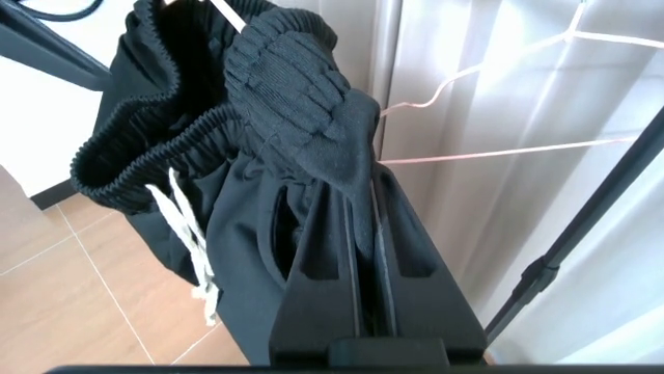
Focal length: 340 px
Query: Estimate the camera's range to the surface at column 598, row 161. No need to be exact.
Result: The distance from the camera to the surface at column 598, row 161 is 60 cm.
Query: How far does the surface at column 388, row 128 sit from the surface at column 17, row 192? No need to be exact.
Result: Taking depth into account, the surface at column 17, row 192 and the surface at column 388, row 128 are 195 cm apart.
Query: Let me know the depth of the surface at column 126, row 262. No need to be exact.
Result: Measured from the camera, the surface at column 126, row 262 is 145 cm away.
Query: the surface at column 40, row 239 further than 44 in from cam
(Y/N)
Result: Y
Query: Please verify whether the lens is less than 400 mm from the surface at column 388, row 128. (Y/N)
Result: N
